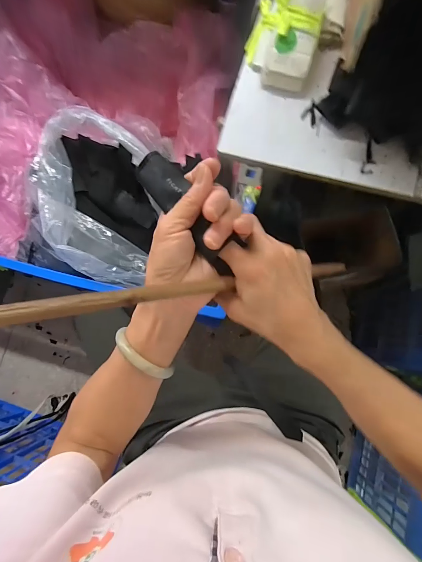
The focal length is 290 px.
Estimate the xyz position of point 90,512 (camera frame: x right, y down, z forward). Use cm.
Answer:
(-9.1, 17.4, 19.8)

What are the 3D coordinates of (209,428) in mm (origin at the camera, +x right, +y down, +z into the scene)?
(-3, 197, 368)

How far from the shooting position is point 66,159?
2.141 ft

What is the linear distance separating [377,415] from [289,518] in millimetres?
114

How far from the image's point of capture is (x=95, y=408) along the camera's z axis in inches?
10.89

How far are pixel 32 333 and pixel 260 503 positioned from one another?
105.0 centimetres

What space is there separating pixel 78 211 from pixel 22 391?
740 mm

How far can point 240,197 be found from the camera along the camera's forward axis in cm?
70.8

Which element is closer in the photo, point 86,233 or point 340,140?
point 340,140

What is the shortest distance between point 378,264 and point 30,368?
119.9 centimetres

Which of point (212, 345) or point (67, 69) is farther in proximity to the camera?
point (212, 345)

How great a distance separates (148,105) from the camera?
0.80m

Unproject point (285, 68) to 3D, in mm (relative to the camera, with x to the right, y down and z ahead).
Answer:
(98, -286, 427)

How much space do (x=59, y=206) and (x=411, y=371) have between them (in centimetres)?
94.6

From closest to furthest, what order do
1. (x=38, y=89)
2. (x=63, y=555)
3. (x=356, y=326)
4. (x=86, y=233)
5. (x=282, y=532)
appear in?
(x=63, y=555) < (x=282, y=532) < (x=86, y=233) < (x=38, y=89) < (x=356, y=326)

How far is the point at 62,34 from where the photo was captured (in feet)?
2.47

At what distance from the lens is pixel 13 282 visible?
100.6 centimetres

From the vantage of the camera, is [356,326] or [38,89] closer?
[38,89]

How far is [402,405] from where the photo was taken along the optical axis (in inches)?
9.81

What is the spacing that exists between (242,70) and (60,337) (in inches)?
39.05

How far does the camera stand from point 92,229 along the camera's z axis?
0.69m

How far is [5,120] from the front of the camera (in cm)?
75.8

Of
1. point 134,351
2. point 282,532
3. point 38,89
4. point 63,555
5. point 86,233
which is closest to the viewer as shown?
point 63,555
